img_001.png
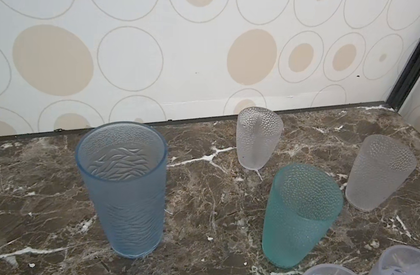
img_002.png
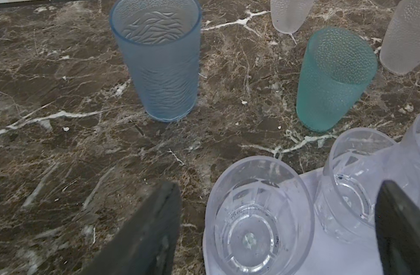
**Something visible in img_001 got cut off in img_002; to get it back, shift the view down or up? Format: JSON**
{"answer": "up"}

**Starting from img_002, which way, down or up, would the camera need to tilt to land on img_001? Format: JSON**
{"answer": "up"}

